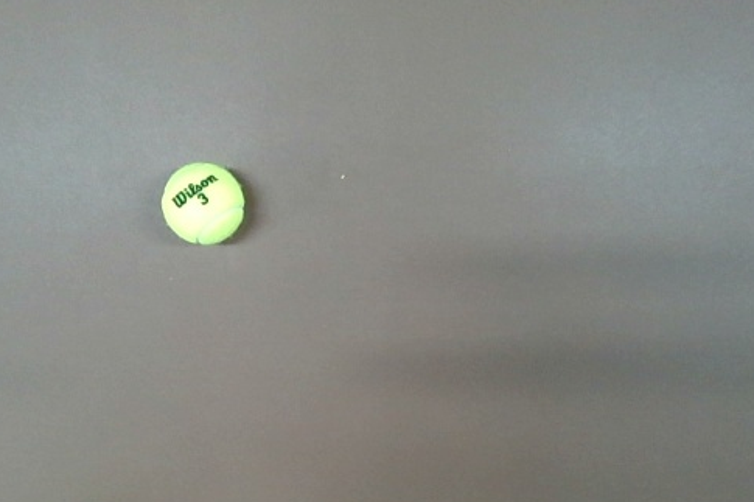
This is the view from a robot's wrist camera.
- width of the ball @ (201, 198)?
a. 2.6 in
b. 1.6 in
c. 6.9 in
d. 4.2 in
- a. 2.6 in
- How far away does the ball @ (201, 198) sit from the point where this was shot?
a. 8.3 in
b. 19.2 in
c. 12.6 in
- b. 19.2 in
